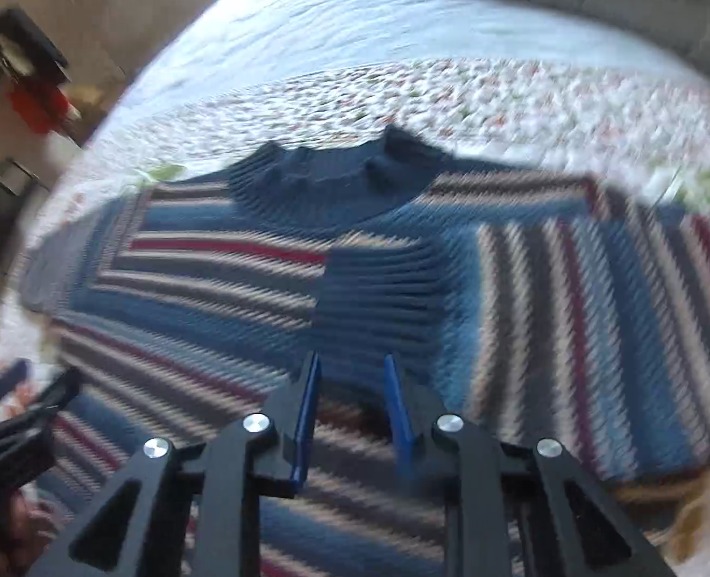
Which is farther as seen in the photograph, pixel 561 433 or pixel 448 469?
pixel 561 433

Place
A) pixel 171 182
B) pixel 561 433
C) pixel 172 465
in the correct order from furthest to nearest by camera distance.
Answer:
1. pixel 171 182
2. pixel 561 433
3. pixel 172 465

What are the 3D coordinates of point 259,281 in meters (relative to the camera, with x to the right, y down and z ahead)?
(-0.063, -0.005, 0.213)

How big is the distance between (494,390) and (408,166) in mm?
160

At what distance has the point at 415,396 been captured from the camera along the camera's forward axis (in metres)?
0.09

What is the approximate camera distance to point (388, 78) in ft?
1.04

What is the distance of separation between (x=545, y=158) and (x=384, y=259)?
0.15 meters

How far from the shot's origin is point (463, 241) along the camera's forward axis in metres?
0.18

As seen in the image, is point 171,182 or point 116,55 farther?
point 116,55

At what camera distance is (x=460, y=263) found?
177mm

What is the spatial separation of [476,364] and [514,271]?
0.183 feet

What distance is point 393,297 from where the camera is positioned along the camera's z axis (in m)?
0.18

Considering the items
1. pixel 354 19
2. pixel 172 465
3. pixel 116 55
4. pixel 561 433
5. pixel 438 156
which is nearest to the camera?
pixel 172 465

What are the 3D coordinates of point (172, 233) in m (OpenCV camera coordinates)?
(-0.166, -0.050, 0.267)

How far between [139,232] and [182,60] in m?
0.64

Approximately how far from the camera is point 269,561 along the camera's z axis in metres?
0.13

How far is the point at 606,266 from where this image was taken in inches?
5.78

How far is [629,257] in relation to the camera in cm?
14.3

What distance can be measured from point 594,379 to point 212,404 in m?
0.21

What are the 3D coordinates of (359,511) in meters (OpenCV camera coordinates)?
(0.002, 0.109, 0.136)

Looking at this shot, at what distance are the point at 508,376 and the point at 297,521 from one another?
0.425 feet

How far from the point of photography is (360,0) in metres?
0.50
